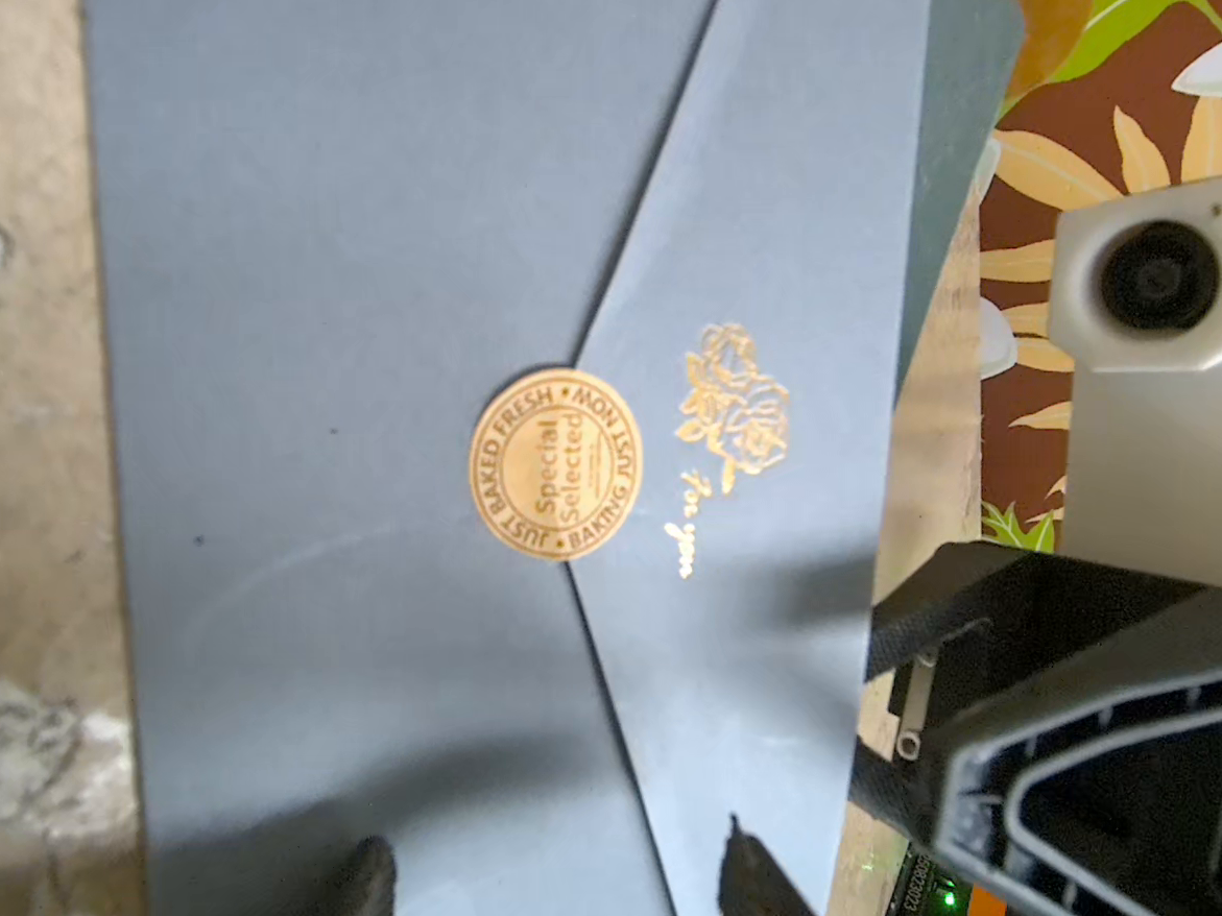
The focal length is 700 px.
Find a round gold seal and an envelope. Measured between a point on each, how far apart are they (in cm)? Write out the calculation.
Round gold seal: pixel (555, 455), depth: about 10.3 cm
Envelope: pixel (506, 124), depth: about 9.2 cm
Difference in the image plane: about 4.1 cm
Depth difference = 10.3 - 9.2 = 1.1 cm
Total distance = sqrt(difference in the image plane^2 + depth difference^2) = sqrt(4.1^2 + 1.1^2) = 4.2 cm
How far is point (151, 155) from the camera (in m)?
0.071
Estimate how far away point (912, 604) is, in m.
0.142
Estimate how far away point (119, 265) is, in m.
0.070
